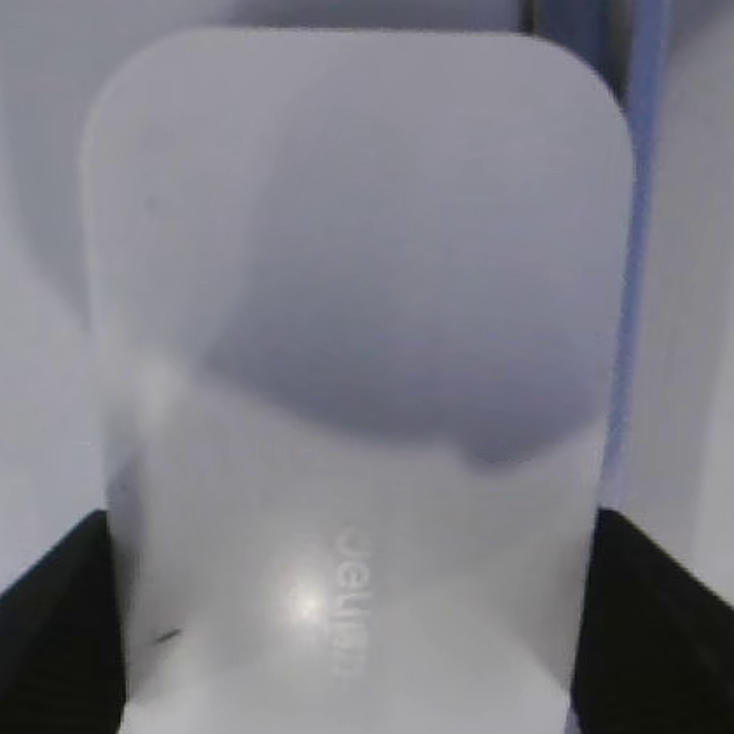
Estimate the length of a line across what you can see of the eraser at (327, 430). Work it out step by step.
Actual span ≈ 6.0 cm
Edges: (105, 430), (603, 430)
Span in the image = 603 − 105 = 498 px
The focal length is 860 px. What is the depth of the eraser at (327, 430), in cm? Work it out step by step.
Distance from the camera = focal length × actual span / span in the image = 860 × 6.0 / 498 = 10.4 cm
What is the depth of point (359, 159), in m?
0.095
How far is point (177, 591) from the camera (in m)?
0.110
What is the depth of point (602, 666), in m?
0.104
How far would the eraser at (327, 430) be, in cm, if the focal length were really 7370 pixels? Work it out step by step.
Distance from the camera = focal length × actual span / span in the image = 7370 × 6.0 / 498 = 88.8 cm
